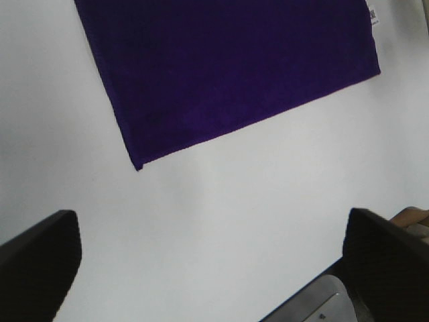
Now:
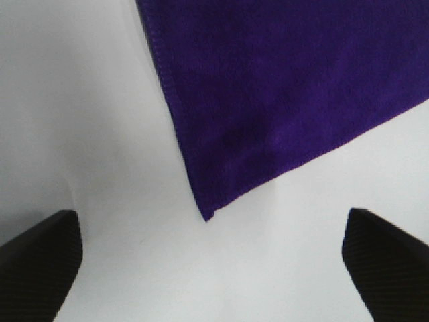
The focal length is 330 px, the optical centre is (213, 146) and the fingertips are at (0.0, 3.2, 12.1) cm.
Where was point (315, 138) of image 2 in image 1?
[216, 122]
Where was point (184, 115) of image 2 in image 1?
[119, 102]
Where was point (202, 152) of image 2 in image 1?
[132, 125]
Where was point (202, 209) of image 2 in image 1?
[134, 163]
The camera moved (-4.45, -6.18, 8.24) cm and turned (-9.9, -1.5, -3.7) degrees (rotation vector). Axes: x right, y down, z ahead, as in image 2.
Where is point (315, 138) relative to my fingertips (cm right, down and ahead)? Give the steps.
In image 1: (216, 122)
Lens distortion: small
With the camera's turn undone = (216, 122) rotated by (9.9, 1.5, 3.7) degrees = (228, 64)
Shift in x = 228 − 315 = -87 px
Pixels from centre = 228 − 213 = 15 px
Depth = (focal length × move right − pixels from centre × move ahead) / shift = (330 × (-4.45) − 15 × 8.24) / (-87) = (-1468.5 − 123.6) / (-87) = -1592.1 / (-87) = 18.3 cm
Right of the camera = (x − centre x) × depth / focal length = (315 − 213) × 18.3 / 330 = 5.7 cm
Down from the camera = (y − centre y) × depth / focal length = (138 − 146) × 18.3 / 330 = -0.4 cm
From the fingertips = (right, down, depth) − fingertips = (5.7, -0.4, 18.3) − (0.0, 3.2, 12.1) = (5.7, -3.6, 6.2) cm
Would closing now pinch that exact spot? no
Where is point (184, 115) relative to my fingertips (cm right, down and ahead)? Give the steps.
In image 1: (119, 102)
Lens distortion: small
With the camera's turn undone = (119, 102) rotated by (9.9, 1.5, 3.7) degrees = (130, 37)
Shift in y = 37 − 115 = -78 px
Pixels from centre = 37 − 146 = -109 px
Depth = (focal length × move down − pixels from centre × move ahead) / shift = (330 × (-6.18) − (-109) × 8.24) / (-78) = (-2039.4 − (-898.16)) / (-78) = -1141.24 / (-78) = 14.6 cm
Right of the camera = (x − centre x) × depth / focal length = (184 − 213) × 14.6 / 330 = -1.3 cm
Down from the camera = (y − centre y) × depth / focal length = (115 − 146) × 14.6 / 330 = -1.4 cm
From the fingertips = (right, down, depth) − fingertips = (-1.3, -1.4, 14.6) − (0.0, 3.2, 12.1) = (-1.3, -4.6, 2.5) cm
Would closing now pinch that exact spot? no
